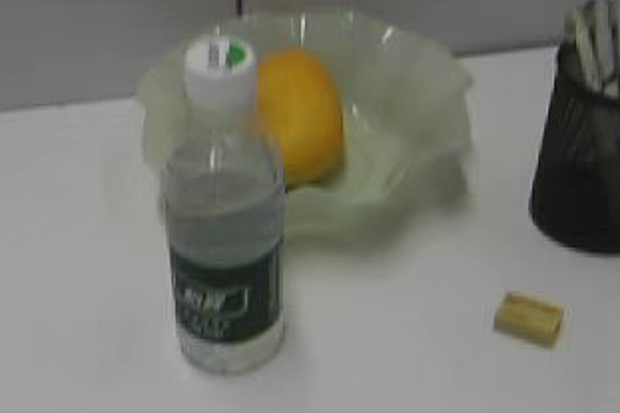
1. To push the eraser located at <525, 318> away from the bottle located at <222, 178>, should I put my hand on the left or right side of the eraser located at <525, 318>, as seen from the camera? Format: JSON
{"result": "left"}
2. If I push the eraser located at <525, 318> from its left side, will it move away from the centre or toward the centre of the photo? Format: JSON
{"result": "away from the centre"}
